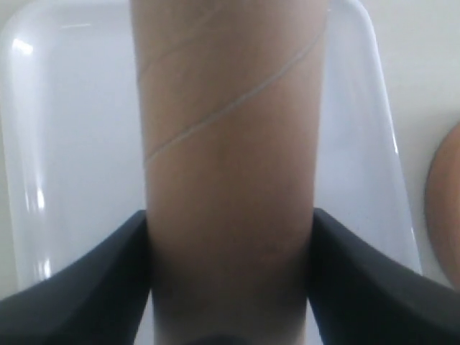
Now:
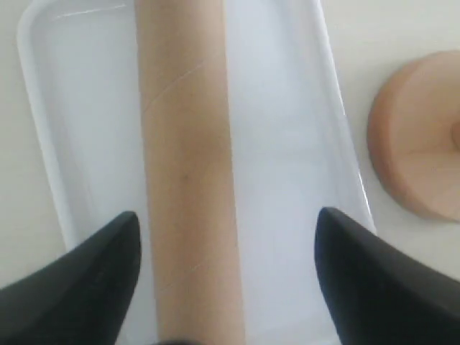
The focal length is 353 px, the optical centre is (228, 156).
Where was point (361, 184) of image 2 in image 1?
[417, 262]
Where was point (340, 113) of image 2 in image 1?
[393, 170]
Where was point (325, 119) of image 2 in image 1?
[374, 177]
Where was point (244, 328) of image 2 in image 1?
out of view
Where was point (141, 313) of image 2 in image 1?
out of view
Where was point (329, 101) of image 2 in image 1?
[380, 155]
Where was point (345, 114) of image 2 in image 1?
[399, 172]
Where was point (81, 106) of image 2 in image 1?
[72, 145]
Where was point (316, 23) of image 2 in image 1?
[368, 59]
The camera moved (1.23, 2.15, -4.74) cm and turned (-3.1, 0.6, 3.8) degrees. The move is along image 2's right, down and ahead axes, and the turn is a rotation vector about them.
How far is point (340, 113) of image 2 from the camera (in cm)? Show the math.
Match in image 1: (393, 170)
Lens distortion: small
Without the rotation = (393, 170) rotated by (3.1, -0.6, -3.8) degrees = (388, 140)
Disparity in x = 388 - 340 = 48 px
Pixels from centre = 388 - 228 = 160 px
Depth = (focal length × move right - pixels from centre × move ahead) / disparity = (353 × 1.23 - 160 × (-4.74)) / 48 = (434.19 - (-758.4)) / 48 = 1192.59 / 48 = 24.8 cm
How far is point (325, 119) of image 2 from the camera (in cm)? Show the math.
Match in image 1: (374, 177)
Lens distortion: small
Without the rotation = (374, 177) rotated by (3.1, -0.6, -3.8) degrees = (370, 148)
Disparity in x = 370 - 325 = 45 px
Pixels from centre = 370 - 228 = 142 px
Depth = (focal length × move right - pixels from centre × move ahead) / disparity = (353 × 1.23 - 142 × (-4.74)) / 45 = (434.19 - (-673.08)) / 45 = 1107.27 / 45 = 24.6 cm
